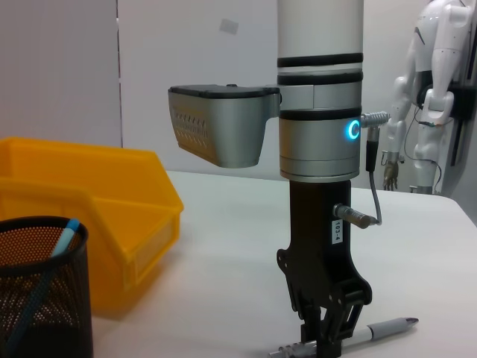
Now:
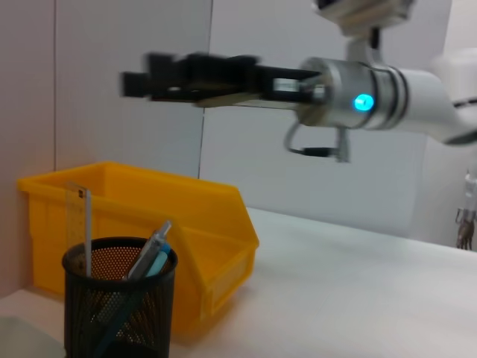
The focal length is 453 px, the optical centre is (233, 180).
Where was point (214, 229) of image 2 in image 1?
[135, 197]
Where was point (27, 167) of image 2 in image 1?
out of view
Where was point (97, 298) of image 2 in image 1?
[1, 285]
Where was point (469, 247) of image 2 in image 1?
[395, 187]
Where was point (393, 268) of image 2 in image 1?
hidden
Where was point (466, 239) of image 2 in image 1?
[392, 179]
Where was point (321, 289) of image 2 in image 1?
[249, 244]
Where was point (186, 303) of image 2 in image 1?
[108, 277]
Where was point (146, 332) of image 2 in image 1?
[61, 312]
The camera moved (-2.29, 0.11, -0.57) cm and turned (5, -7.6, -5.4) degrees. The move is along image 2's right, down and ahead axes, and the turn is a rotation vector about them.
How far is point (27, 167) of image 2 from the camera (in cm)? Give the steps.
In image 1: out of view, so can't triangulate
Depth by eye ≈ 47.2 cm
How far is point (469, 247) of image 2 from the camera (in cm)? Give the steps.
In image 1: (395, 187)
Lens distortion: small
Corrected for the turn = (395, 187) rotated by (-5, 7.6, 5.4) degrees = (465, 248)
Parallax in x = 465 − 469 = -4 px, too small to triangulate
Depth by eye ≈ 226.1 cm
